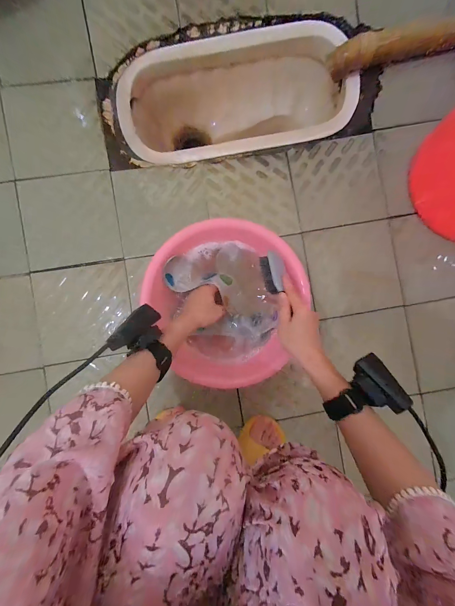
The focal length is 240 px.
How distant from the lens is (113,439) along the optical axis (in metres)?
0.212

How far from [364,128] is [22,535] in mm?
787

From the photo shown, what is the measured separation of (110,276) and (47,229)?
15.6 cm

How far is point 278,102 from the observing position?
700 mm

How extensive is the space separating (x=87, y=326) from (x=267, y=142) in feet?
1.891

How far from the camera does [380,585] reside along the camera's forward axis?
0.156 metres

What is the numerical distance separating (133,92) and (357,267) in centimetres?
66.2

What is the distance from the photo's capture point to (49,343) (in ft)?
1.726

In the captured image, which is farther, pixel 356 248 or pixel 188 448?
pixel 356 248

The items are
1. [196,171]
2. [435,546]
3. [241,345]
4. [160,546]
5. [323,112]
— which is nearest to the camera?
[160,546]

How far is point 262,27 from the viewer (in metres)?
0.548

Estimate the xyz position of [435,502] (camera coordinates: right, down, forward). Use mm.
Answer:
(188, 181, 219)

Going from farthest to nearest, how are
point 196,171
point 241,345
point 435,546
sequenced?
point 196,171 > point 241,345 > point 435,546

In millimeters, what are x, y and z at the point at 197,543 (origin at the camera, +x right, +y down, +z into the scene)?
(-21, 170, 171)

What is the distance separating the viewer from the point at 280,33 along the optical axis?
1.829 ft

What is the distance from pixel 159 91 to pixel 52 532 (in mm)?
819

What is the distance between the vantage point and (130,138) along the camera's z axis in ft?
1.850

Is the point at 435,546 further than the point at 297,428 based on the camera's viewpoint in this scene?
No

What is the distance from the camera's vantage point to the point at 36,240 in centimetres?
51.8

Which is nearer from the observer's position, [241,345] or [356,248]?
[241,345]

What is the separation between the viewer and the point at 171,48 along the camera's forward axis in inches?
21.83

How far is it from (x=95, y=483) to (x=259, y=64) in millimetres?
891

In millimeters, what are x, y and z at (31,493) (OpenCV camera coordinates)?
(-129, 125, 159)
